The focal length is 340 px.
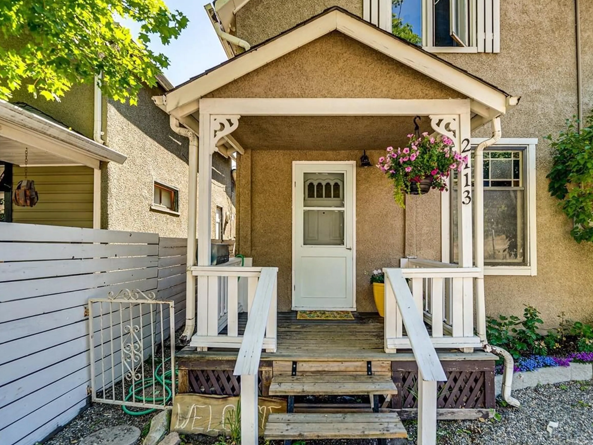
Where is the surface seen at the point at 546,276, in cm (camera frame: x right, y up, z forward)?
(355, -77, 470)

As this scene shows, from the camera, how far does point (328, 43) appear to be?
3375mm

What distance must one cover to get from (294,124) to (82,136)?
3.24 metres

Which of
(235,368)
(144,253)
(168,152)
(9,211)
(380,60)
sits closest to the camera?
(235,368)

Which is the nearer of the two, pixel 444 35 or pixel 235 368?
pixel 235 368

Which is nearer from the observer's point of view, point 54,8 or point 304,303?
point 54,8

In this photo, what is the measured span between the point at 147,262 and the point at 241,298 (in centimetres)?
144

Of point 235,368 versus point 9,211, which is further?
point 9,211

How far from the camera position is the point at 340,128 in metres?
4.04

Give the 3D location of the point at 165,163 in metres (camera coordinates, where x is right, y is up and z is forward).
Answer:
(-2.84, 1.28, 7.66)

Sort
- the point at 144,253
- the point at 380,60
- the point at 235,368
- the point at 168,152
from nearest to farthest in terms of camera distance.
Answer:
the point at 235,368
the point at 380,60
the point at 144,253
the point at 168,152

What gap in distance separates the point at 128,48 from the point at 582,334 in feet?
24.6

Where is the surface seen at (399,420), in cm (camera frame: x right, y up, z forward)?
(79, -152, 253)

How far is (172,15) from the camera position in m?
4.92

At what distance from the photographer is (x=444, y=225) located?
4.27 metres

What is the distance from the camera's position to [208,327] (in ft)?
10.7

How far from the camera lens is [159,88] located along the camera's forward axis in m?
7.20

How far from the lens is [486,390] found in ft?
10.1

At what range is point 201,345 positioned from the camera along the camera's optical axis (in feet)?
10.5

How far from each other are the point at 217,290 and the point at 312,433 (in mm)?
1570

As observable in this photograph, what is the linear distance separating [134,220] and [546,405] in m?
6.60

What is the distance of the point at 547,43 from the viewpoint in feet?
16.2

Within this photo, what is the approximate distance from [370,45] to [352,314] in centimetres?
326
